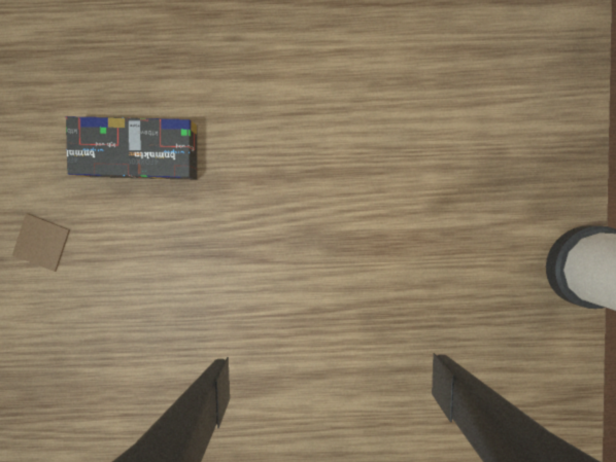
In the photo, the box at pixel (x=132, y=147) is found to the left of the gripper.
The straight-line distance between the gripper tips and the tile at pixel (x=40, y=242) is 16 inches.
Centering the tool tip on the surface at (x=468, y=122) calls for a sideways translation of 7 inches right.
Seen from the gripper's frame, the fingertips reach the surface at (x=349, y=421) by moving 2 inches right, 7 inches down and 10 inches forward.
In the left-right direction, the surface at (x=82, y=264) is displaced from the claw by 10 inches left.
